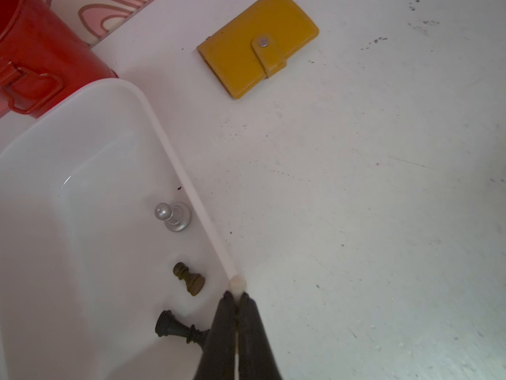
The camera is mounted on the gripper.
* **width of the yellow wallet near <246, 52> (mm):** 105
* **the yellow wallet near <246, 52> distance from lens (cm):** 24.4
